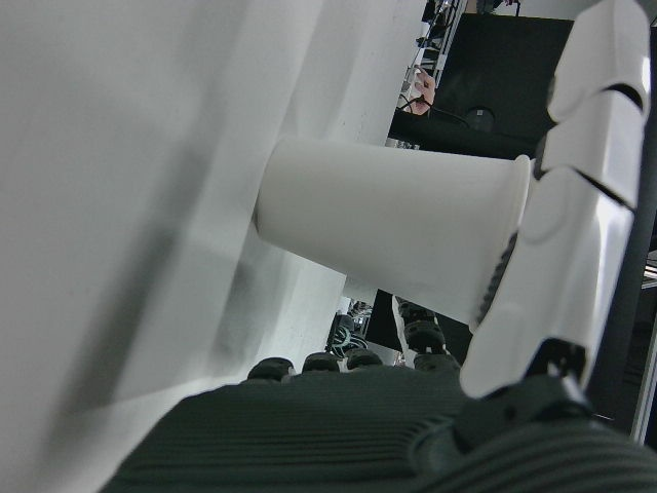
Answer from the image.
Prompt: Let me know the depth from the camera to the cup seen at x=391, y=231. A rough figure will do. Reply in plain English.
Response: From where the picture was taken, the cup seen at x=391, y=231 is about 0.17 metres away.

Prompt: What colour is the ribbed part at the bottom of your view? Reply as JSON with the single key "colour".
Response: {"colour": "black"}

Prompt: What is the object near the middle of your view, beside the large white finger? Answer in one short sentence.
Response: It is a plain cup.

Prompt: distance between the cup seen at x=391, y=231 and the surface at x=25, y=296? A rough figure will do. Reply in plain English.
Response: distance from the cup seen at x=391, y=231 to the surface at x=25, y=296 is roughly 0.11 metres

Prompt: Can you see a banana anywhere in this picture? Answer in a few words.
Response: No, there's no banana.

